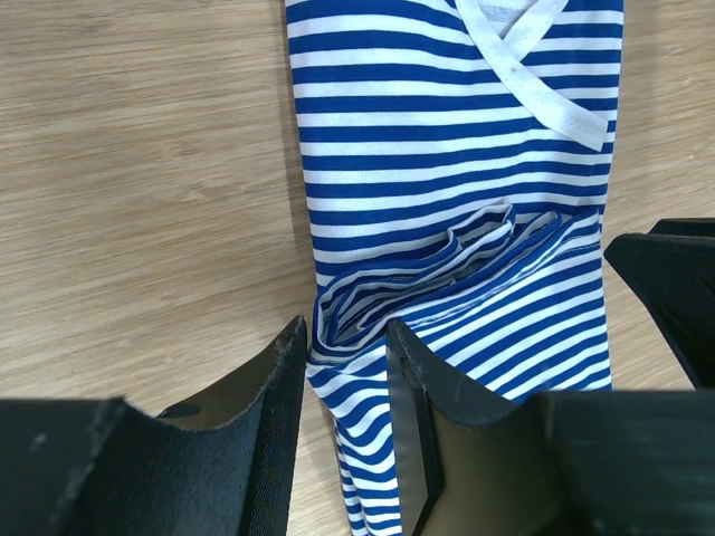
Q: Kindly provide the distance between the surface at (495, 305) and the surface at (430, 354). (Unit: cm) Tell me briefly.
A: The surface at (495, 305) and the surface at (430, 354) are 9.2 cm apart.
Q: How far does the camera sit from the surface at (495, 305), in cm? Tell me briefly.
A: The depth of the surface at (495, 305) is 18.8 cm.
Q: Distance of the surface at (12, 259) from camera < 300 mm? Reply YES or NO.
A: YES.
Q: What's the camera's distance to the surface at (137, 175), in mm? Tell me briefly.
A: The distance from the camera to the surface at (137, 175) is 145 mm.
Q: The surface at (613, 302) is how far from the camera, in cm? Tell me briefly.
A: From the viewpoint of this photo, the surface at (613, 302) is 25.0 cm away.
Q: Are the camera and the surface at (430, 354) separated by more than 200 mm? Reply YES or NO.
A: NO.
